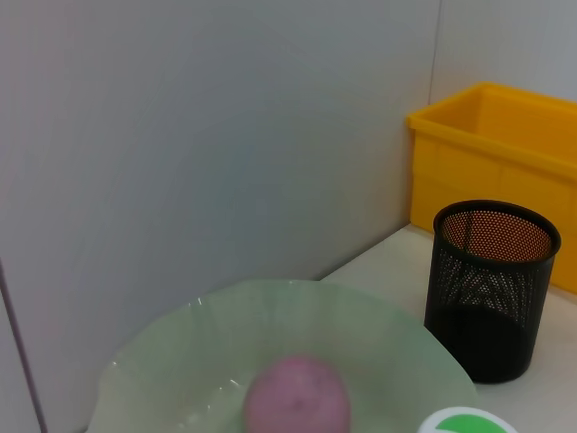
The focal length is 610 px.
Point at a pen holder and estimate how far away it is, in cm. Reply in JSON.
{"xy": [490, 288], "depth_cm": 39.8}
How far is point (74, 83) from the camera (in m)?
0.314
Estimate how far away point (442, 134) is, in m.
0.538
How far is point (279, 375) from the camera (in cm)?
37.3
